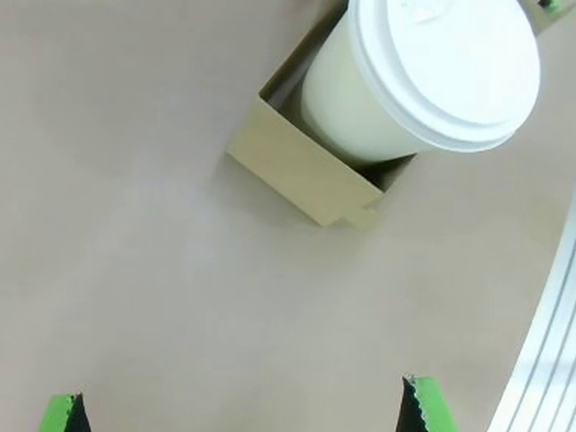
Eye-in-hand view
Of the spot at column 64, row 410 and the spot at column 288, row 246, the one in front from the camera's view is the spot at column 64, row 410.
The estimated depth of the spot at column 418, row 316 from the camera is 37 cm.
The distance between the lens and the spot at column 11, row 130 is 32 cm.
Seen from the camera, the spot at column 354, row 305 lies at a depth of 36 cm.
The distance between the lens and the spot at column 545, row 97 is 45 cm.
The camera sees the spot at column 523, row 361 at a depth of 57 cm.
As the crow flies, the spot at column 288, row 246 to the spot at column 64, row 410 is 23 cm.
